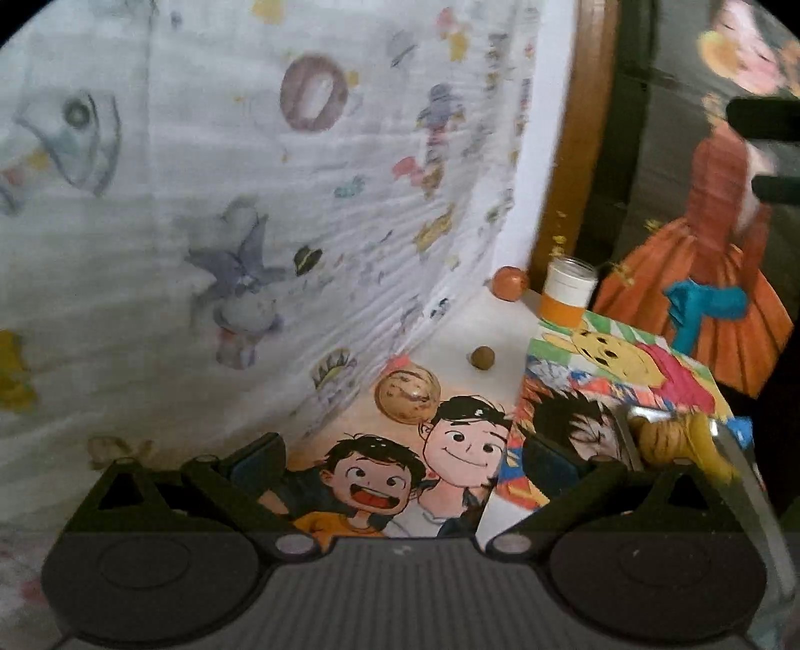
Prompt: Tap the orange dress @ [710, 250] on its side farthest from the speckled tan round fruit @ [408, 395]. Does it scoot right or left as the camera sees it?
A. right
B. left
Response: B

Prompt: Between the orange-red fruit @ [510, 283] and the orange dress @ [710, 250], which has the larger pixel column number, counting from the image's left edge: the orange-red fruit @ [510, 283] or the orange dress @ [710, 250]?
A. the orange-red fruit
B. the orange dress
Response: B

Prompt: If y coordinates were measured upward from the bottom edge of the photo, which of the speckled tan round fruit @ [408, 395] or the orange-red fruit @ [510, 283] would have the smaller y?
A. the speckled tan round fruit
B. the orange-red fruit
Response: A

